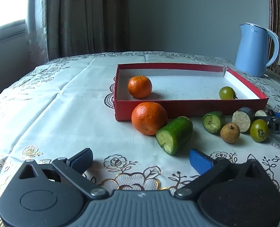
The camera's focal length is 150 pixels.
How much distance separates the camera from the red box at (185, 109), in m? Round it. Maybe 0.21 meters.
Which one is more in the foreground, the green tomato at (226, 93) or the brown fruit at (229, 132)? Should be the brown fruit.
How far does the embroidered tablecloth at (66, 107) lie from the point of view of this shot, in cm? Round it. 25 centimeters.
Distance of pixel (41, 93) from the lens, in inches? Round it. Depth: 12 inches.
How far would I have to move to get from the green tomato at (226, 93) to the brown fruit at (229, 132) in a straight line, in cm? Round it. I get 12 centimeters.
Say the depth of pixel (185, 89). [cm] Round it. It's 31 centimeters away.
